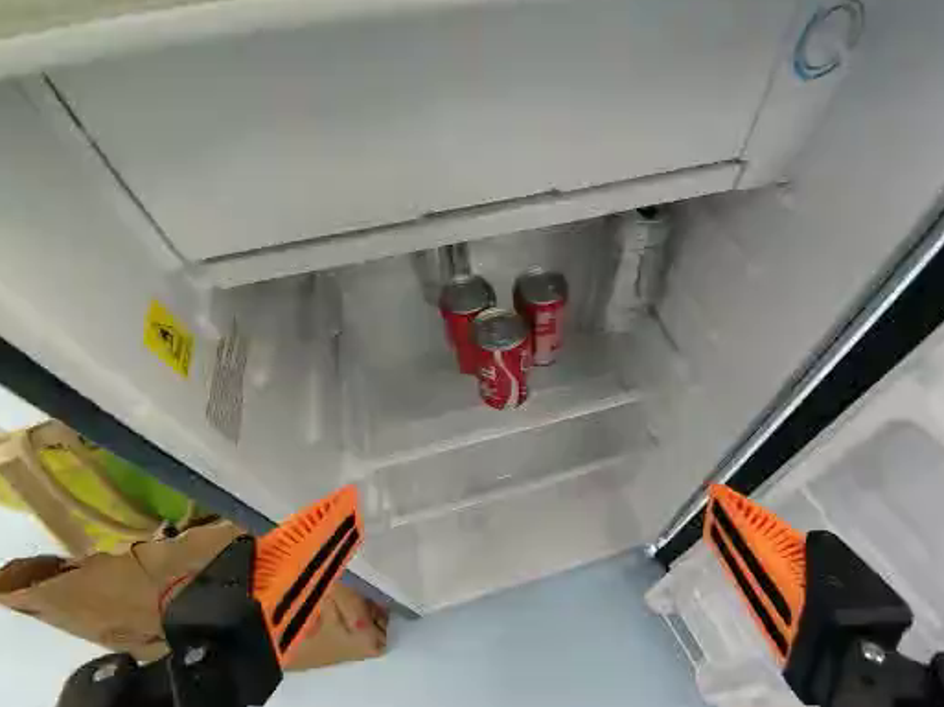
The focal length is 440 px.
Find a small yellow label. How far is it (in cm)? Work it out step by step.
Location: (170, 336)
Edges: (146, 316), (191, 362)
Size in the image = √((191 − 146)² + (362 − 316)²) = 64 px
Actual size ≈ 3.1 cm
Distance from the camera = focal length × actual size / size in the image = 440 × 3.1 / 64 = 21.3 cm
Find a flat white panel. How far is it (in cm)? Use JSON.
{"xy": [422, 122], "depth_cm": 20.3}
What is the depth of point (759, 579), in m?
0.138
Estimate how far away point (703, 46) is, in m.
0.212
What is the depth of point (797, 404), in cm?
37.5
